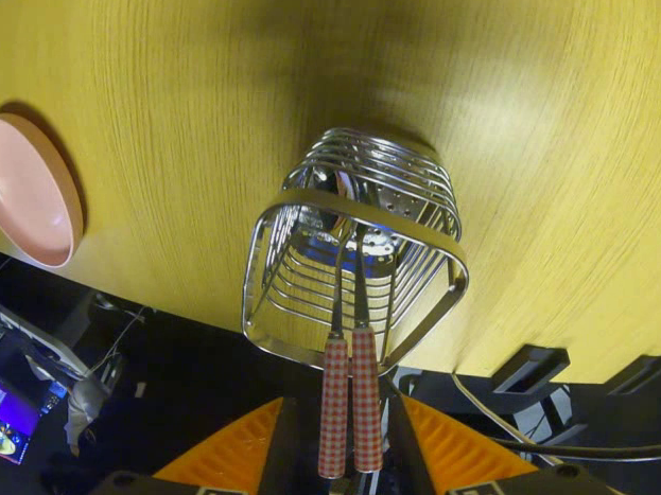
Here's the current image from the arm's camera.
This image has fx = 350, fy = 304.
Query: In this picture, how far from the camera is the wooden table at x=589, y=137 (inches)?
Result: 5.7 inches
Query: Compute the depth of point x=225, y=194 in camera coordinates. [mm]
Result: 236 millimetres
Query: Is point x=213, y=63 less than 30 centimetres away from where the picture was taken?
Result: yes
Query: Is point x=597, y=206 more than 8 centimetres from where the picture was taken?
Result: yes
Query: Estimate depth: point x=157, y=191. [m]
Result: 0.247 metres
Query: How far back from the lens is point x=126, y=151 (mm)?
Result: 226 millimetres
